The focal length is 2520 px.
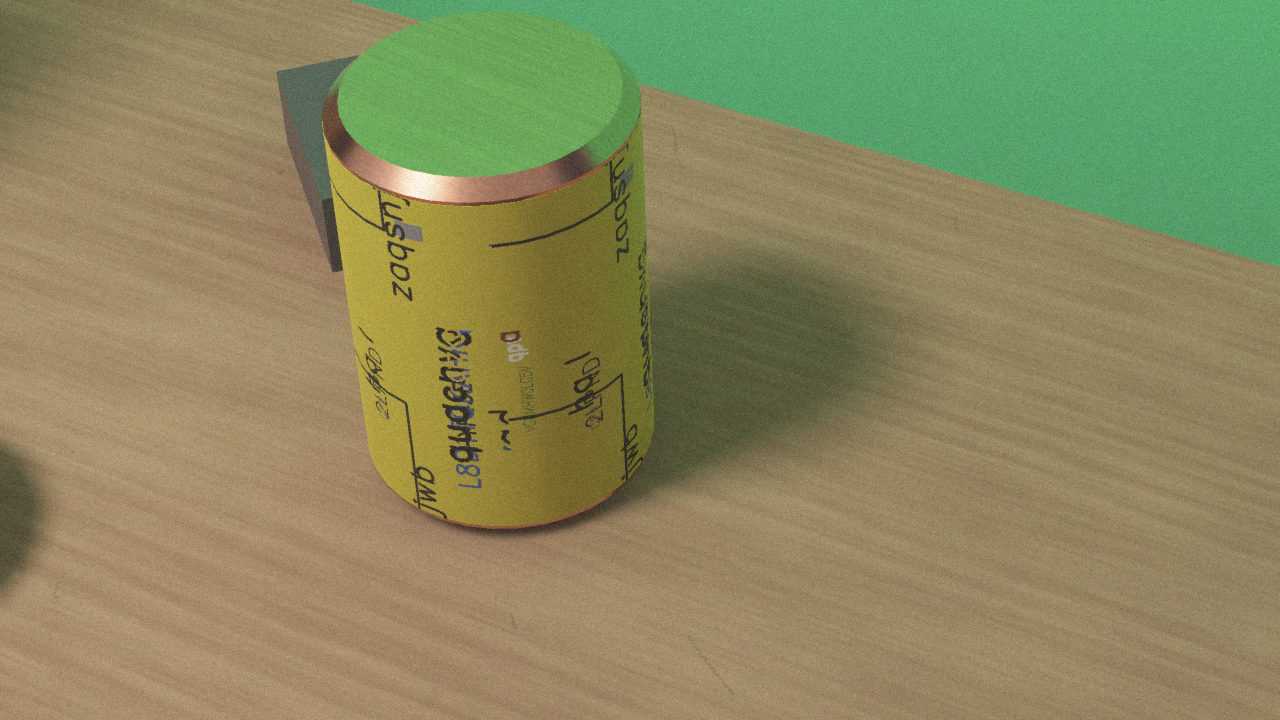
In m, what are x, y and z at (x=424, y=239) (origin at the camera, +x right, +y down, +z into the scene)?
(-0.048, -0.027, 0.566)

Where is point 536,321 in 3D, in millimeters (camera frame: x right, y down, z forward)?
(-24, -9, 582)

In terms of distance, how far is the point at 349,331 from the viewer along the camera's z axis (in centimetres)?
68.9

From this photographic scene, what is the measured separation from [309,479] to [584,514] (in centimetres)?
7.2

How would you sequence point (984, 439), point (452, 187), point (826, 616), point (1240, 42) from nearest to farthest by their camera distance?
1. point (452, 187)
2. point (826, 616)
3. point (984, 439)
4. point (1240, 42)

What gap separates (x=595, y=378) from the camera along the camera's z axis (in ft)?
1.979

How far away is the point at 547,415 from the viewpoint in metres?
0.602

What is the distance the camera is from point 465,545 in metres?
0.626

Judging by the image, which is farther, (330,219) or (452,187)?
(330,219)

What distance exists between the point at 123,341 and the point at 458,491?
0.126m

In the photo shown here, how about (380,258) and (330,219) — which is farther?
(330,219)

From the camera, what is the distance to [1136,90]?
0.798 meters

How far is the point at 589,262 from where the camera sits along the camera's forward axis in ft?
1.902

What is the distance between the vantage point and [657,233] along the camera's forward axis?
0.717 metres

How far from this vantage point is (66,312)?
69.9cm

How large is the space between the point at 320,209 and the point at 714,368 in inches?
4.75

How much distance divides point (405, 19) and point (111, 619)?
0.862 feet
